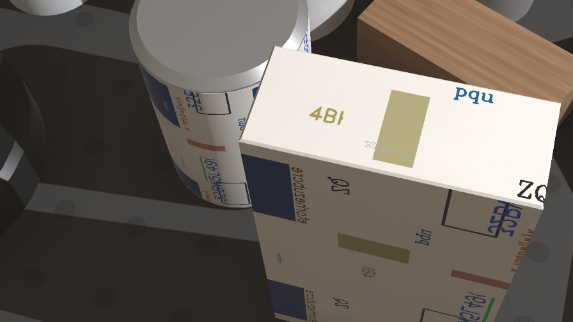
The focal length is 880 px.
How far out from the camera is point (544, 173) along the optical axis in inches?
9.96

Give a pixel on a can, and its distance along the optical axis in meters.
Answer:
(211, 79), 0.340 meters

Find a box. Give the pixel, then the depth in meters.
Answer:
(391, 190), 0.264 meters

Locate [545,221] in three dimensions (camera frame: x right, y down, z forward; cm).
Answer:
(12.5, 2.9, 42.1)

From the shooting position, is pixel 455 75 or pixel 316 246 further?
pixel 455 75

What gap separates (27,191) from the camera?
1.422 feet

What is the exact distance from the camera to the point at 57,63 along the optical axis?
485mm

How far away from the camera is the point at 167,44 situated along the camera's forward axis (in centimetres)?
34.9

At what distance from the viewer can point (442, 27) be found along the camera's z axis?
43.3 cm

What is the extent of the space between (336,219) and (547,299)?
0.156 meters

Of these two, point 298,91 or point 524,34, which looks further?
point 524,34

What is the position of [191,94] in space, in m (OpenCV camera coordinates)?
(-0.037, -0.026, 0.345)

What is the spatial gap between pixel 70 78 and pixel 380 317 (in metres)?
0.224

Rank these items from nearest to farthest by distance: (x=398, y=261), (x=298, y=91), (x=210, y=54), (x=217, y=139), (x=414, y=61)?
(x=298, y=91)
(x=398, y=261)
(x=210, y=54)
(x=217, y=139)
(x=414, y=61)

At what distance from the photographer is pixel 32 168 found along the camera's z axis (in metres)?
0.433

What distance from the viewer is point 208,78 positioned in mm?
340

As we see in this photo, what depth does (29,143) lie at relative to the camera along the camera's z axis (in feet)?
1.404

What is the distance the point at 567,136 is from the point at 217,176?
180 mm
